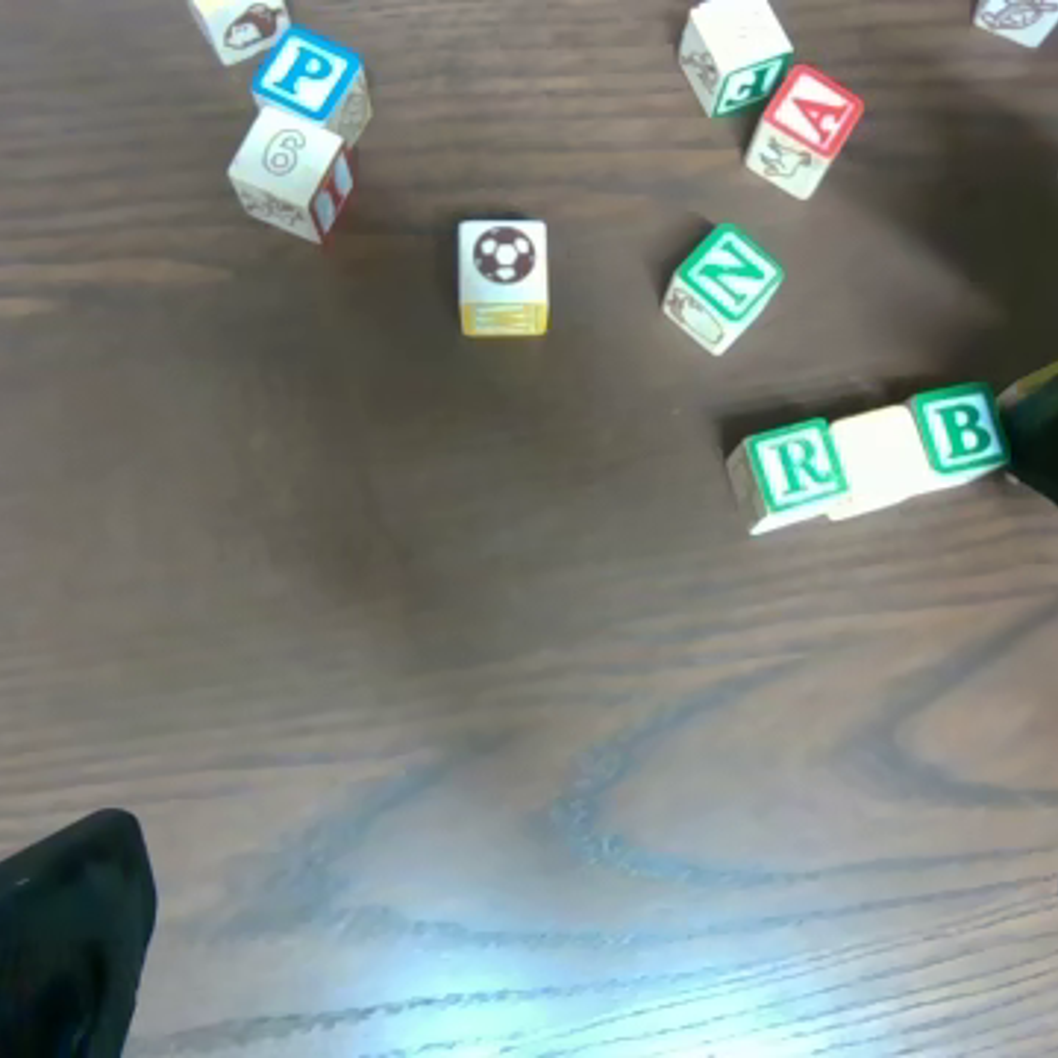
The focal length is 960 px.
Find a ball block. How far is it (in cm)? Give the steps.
Position in the image: (289, 171)
Edges: (269, 221), (316, 126)
Apparent size = √((316 - 269)² + (221 - 126)²) = 106 px
True size ≈ 3.6 cm
Depth = focal length · true size / apparent size = 960 · 3.6 / 106 = 32.6 cm
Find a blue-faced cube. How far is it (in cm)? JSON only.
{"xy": [310, 83], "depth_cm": 32.9}
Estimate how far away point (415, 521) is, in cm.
33.5
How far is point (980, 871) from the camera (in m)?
0.332
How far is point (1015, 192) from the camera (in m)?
0.384
